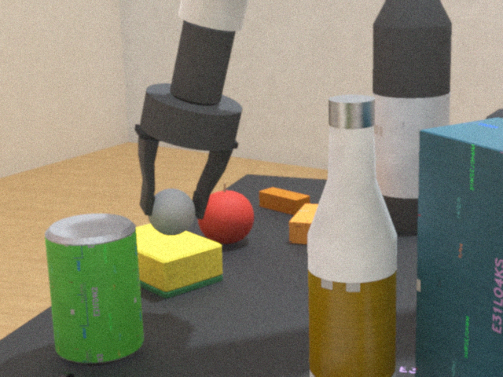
Distance from camera to the sponge seen at (177, 261): does it exceed 47 cm? -> yes
What's the camera depth reading for the bottle seen at (352, 254)? -> The bottle seen at (352, 254) is at a depth of 60 cm.
Looking from the camera, how much further away is the block seen at (283, 200) than the ball seen at (172, 212)? -> How much farther the block seen at (283, 200) is than the ball seen at (172, 212) from the camera: 33 cm.
Could you check which is nearer to the camera, pixel (208, 254) or pixel (352, 240)? -> Between pixel (208, 254) and pixel (352, 240), the one closer to the camera is pixel (352, 240).
